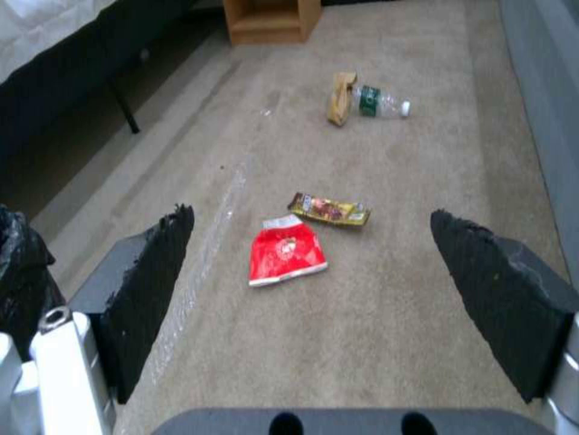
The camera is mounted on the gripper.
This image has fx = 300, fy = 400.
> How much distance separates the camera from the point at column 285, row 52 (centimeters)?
135.2
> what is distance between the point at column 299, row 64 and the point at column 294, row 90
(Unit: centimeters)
18.1
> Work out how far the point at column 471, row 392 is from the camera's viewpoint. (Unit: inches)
17.9
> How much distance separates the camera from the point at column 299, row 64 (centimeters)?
125.1
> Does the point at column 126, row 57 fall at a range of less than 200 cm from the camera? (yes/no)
yes
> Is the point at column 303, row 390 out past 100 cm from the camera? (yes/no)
no
